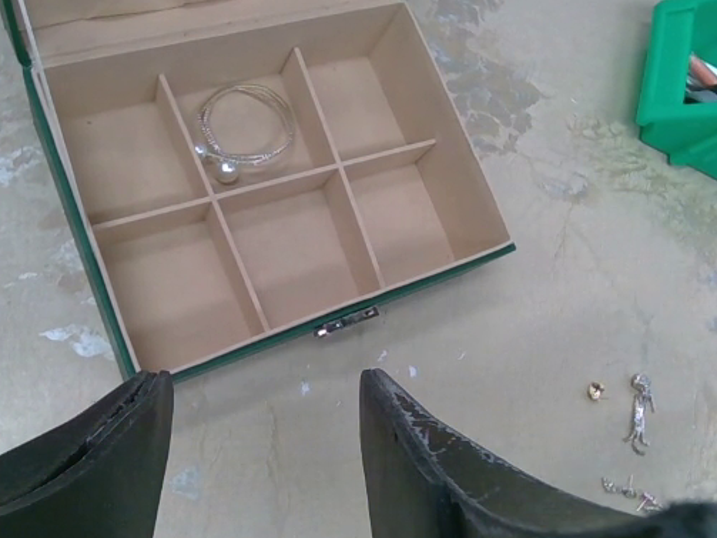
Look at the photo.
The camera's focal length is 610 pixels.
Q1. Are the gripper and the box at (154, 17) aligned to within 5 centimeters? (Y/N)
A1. N

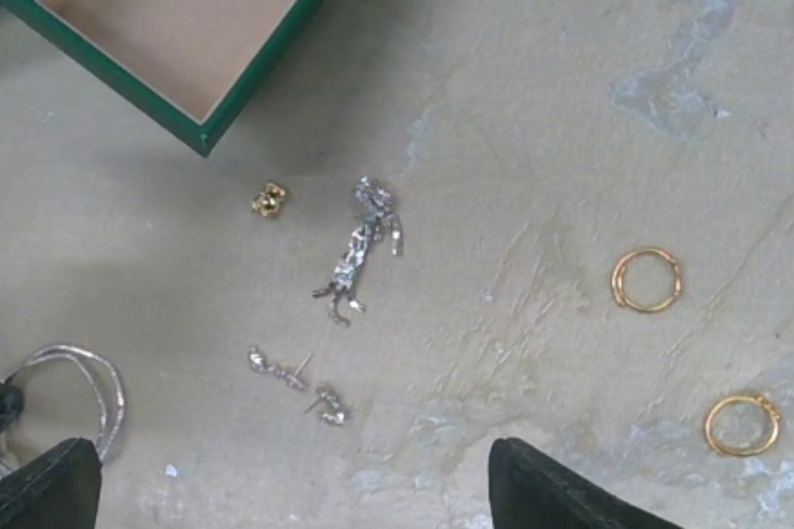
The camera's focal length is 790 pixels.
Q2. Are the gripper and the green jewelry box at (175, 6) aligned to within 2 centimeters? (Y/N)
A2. N

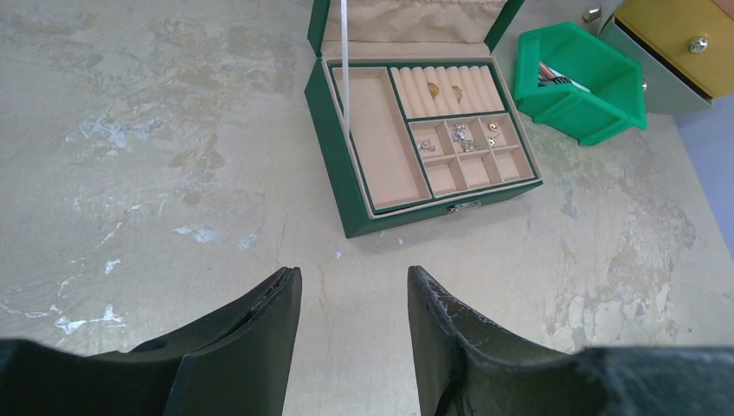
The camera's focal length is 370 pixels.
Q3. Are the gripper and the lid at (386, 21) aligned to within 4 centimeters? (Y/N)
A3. Y

